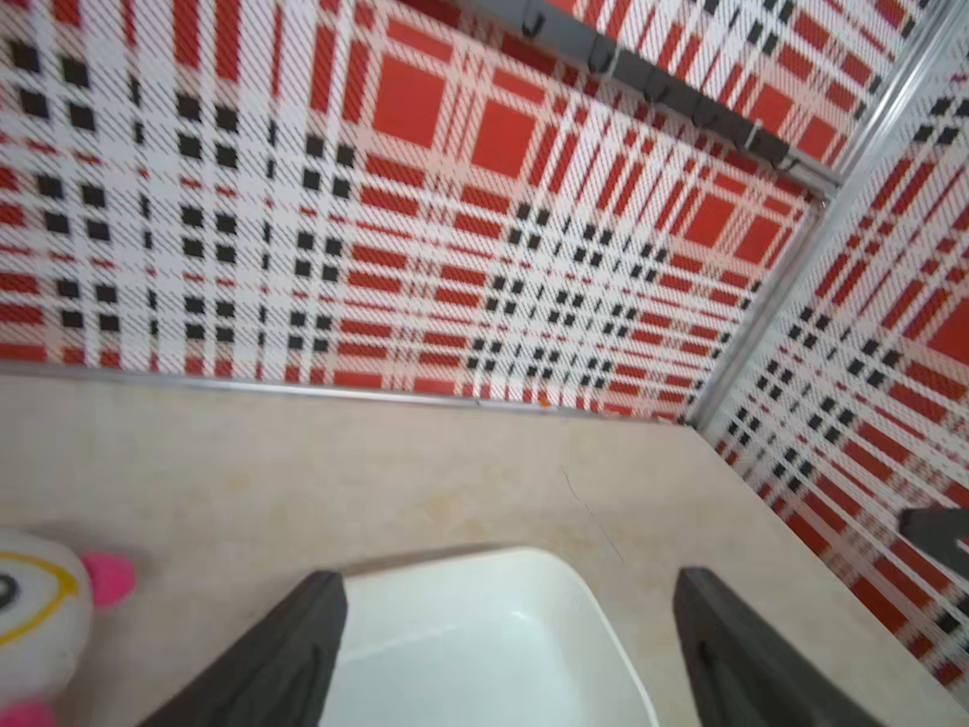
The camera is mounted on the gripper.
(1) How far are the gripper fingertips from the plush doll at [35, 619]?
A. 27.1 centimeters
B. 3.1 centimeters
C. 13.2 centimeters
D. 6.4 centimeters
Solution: A
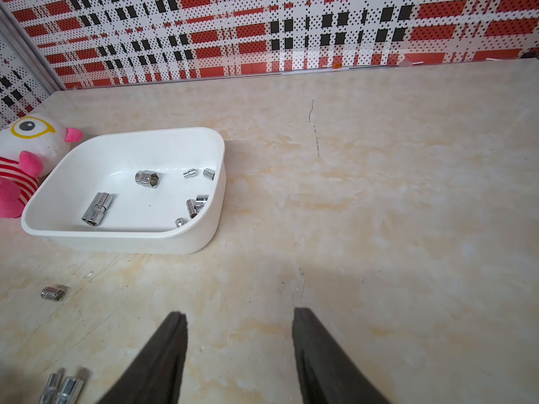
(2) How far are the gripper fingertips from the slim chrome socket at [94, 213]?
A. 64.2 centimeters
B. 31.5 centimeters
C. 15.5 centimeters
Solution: B
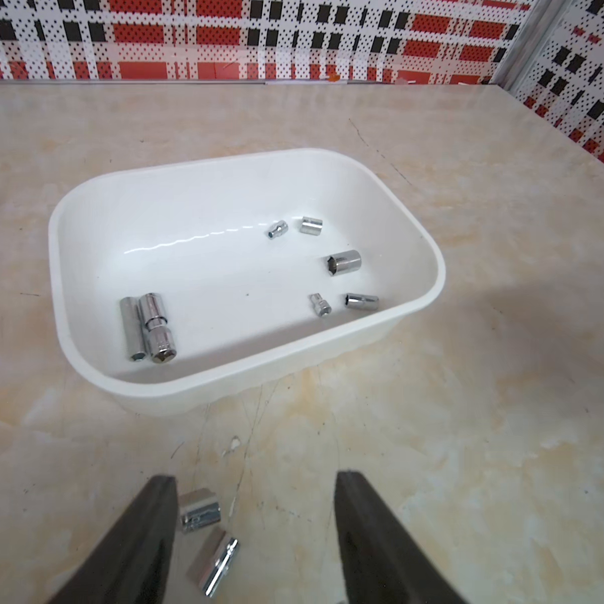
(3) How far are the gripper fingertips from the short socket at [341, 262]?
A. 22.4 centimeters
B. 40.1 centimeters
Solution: A
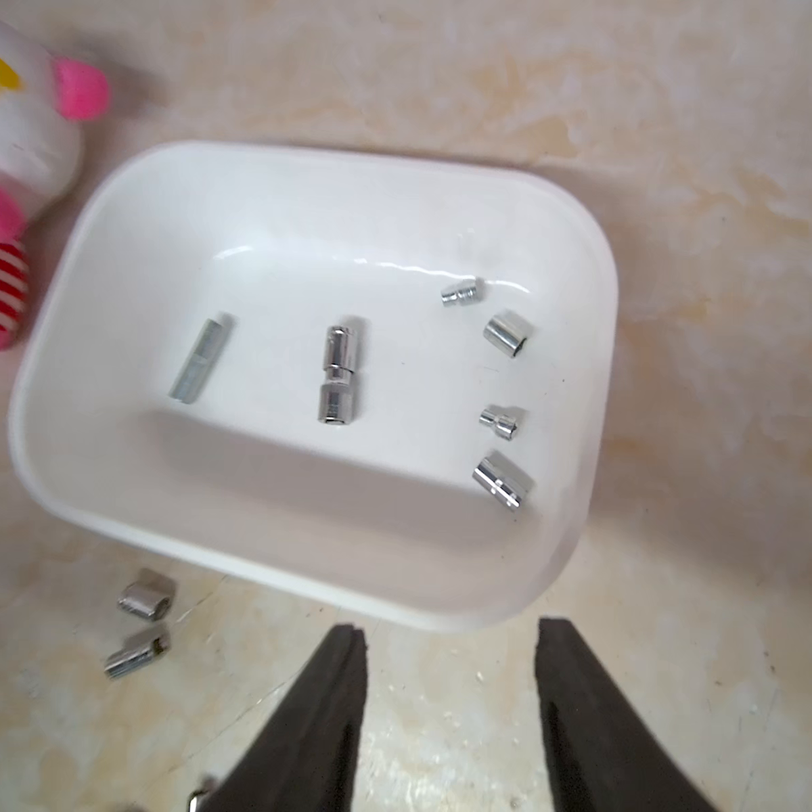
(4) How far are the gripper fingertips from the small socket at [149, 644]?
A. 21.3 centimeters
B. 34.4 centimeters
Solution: A
